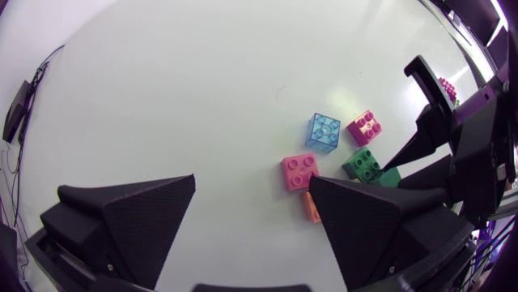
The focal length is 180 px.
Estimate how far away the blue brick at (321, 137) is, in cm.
18.5
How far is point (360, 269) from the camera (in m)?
0.052
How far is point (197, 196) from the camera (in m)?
0.175
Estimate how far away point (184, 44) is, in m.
0.249
